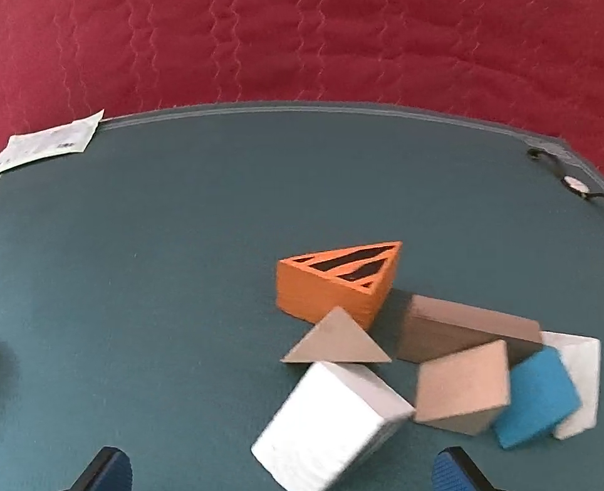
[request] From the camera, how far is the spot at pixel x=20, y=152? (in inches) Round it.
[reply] 14 inches.
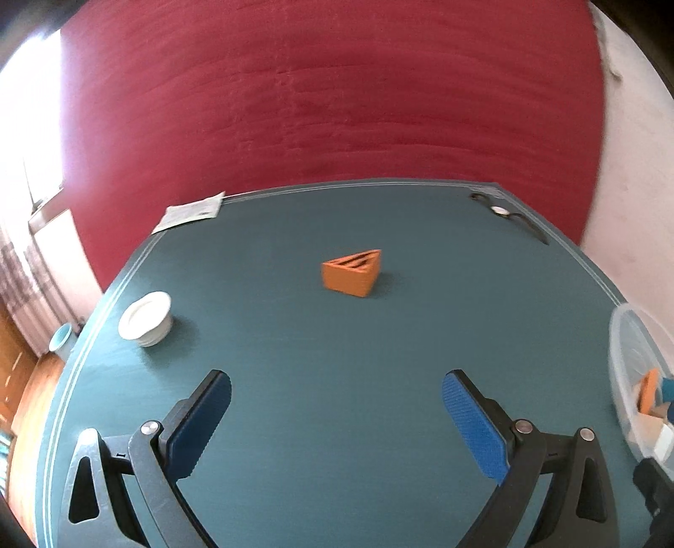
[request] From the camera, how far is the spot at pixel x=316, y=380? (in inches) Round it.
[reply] 7 inches.
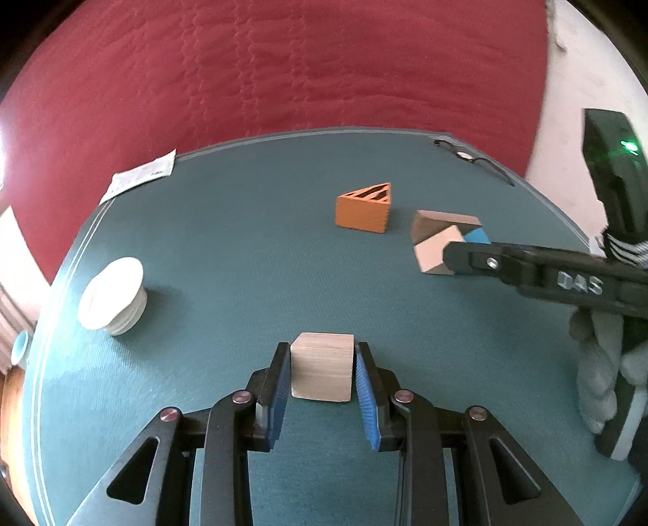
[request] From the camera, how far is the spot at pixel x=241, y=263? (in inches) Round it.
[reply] 7 inches.
